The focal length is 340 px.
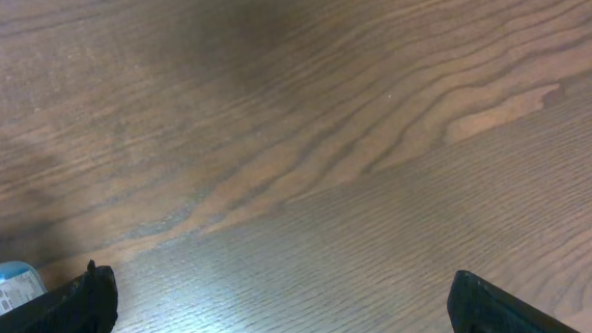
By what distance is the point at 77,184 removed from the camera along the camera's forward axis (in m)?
0.253

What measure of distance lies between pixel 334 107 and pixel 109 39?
0.621 ft

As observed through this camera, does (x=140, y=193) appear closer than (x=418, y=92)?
Yes

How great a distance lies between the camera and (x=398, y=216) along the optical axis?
286 millimetres

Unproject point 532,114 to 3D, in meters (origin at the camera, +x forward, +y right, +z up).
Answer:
(0.309, 0.212, 0.046)

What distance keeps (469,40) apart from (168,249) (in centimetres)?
31.2

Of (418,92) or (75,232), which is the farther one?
(418,92)

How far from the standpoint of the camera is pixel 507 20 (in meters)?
0.311

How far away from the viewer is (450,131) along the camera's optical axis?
297 millimetres

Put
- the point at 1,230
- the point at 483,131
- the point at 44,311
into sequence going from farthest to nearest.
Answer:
the point at 483,131
the point at 1,230
the point at 44,311

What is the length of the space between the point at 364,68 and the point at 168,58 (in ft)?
0.533

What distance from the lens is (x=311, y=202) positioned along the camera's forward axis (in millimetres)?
277

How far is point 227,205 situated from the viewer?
0.878 ft

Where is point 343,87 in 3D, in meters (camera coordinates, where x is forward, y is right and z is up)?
(0.286, 0.040, 0.066)

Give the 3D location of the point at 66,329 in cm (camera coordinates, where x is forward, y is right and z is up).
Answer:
(7.2, -5.1, -3.6)

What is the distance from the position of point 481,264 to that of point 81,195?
0.336 m

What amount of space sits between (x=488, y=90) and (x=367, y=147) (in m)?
0.123

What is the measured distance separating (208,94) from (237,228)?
0.111 m

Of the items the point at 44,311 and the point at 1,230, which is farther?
the point at 1,230

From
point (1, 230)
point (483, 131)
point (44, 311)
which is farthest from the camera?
point (483, 131)

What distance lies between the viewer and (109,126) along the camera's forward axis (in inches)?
10.18

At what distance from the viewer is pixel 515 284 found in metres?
0.298

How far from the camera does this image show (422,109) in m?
0.295
